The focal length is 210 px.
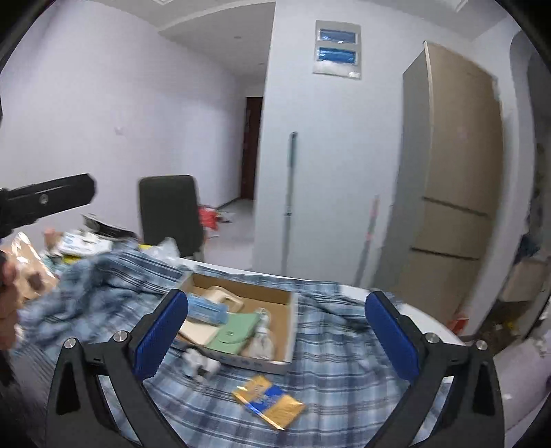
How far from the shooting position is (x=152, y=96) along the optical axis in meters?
1.577

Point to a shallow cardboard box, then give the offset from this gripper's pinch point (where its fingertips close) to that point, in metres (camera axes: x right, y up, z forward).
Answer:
(291, 331), offset (0.028, -0.137, 0.206)

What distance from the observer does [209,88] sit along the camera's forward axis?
8.171ft

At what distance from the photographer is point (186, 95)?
2079 millimetres

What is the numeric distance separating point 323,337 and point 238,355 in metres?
0.171

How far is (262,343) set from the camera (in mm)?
306

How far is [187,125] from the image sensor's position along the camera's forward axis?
2303 millimetres

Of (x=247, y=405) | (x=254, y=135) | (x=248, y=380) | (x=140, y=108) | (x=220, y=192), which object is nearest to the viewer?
(x=247, y=405)

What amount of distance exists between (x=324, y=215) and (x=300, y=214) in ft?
0.533

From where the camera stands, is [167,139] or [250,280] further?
[167,139]

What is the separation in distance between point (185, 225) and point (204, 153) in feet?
6.774

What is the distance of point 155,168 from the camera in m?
1.975

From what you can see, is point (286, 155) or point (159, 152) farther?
point (159, 152)

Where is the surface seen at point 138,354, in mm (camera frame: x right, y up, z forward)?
(-49, -44, 54)

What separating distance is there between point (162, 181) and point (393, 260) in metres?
1.374

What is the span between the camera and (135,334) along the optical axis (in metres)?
0.062

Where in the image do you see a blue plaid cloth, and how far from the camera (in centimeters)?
[344, 361], 30.1 centimeters

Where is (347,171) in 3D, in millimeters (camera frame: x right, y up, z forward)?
(476, 387, 1290)

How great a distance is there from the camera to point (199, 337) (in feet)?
1.041
